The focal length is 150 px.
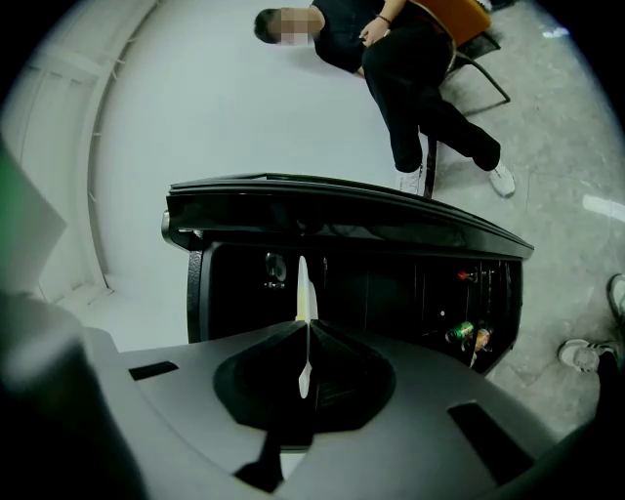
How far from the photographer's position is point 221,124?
55.9cm

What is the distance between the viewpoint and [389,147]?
0.679 m

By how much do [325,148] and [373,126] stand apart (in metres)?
0.308

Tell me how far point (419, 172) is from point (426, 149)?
477 millimetres

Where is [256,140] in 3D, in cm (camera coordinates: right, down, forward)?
(-28.7, -55.7, 62.2)

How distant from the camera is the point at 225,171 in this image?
2.149 feet

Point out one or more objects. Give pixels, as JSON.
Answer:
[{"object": "plate", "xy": [305, 293]}]

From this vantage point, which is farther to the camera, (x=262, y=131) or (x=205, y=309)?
(x=262, y=131)

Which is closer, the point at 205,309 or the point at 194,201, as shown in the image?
the point at 194,201

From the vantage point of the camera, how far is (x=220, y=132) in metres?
0.574

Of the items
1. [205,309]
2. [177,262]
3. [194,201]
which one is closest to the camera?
[194,201]

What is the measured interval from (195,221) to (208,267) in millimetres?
59

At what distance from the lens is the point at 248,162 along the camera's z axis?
659 millimetres

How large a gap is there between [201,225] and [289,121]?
78.0 cm

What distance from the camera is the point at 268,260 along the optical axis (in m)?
0.208

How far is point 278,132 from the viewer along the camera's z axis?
62.1cm

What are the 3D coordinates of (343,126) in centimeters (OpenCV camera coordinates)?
(15.8, -64.2, 63.0)

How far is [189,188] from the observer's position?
0.103 meters
